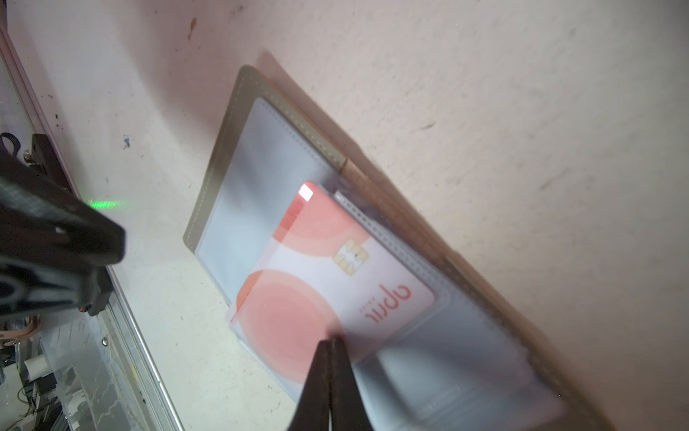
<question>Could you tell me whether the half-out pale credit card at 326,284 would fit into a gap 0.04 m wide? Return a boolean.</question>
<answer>False</answer>
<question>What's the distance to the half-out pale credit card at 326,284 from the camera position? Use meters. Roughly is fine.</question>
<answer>The depth of the half-out pale credit card at 326,284 is 0.09 m.</answer>
